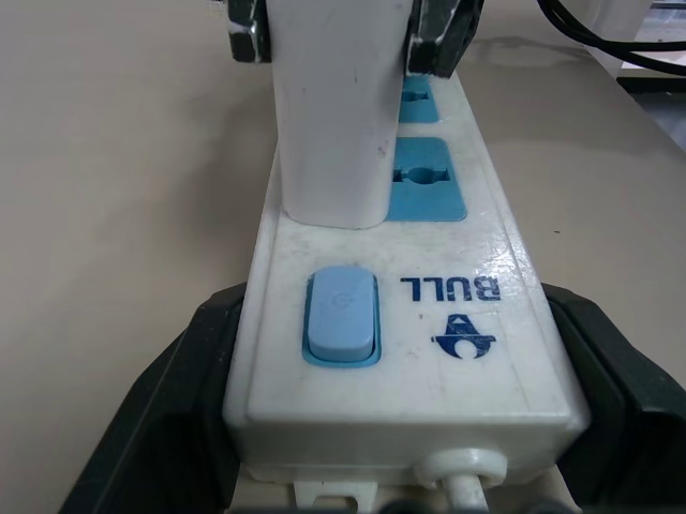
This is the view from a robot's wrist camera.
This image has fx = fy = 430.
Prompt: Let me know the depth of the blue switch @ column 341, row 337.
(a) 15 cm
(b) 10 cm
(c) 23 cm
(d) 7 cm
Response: (d)

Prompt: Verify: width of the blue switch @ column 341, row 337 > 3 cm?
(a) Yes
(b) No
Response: (b)

